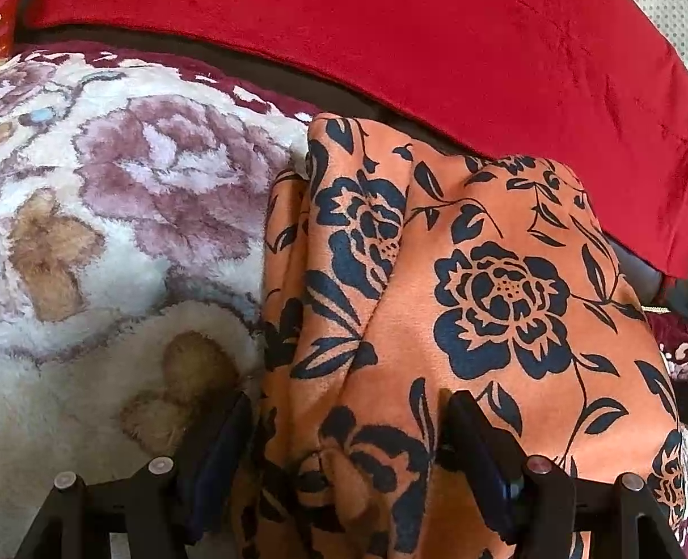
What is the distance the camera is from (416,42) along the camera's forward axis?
321 millimetres

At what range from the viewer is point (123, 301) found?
0.118 meters

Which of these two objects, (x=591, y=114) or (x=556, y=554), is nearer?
(x=556, y=554)

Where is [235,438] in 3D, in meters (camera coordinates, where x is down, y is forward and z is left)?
(0.044, 0.086, 0.030)

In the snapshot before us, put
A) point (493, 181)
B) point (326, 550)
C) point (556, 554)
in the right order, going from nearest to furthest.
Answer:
point (556, 554) → point (326, 550) → point (493, 181)

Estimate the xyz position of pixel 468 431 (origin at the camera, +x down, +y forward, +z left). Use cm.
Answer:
(4.2, 8.6, -3.5)

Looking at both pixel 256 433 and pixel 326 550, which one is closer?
pixel 326 550

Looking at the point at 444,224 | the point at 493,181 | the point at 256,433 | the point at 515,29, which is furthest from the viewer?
the point at 515,29

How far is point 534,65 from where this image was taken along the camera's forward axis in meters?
0.343

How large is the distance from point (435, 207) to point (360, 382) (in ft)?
0.307

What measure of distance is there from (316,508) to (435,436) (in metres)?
0.040

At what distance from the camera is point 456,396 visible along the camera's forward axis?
0.098 meters

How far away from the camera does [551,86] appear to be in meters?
0.354

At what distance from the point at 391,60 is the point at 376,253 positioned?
0.308 metres

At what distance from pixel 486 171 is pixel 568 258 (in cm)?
6.6

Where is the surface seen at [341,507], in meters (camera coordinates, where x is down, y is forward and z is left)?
(0.060, 0.079, 0.001)

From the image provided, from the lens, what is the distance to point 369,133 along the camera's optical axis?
0.166m

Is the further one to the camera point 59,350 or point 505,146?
point 505,146

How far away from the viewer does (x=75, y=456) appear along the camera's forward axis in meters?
0.078

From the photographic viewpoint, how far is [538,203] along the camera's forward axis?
0.174 meters

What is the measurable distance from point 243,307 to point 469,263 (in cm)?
9.8

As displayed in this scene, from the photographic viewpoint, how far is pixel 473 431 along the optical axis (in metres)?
0.084

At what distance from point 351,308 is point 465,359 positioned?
1.66 inches
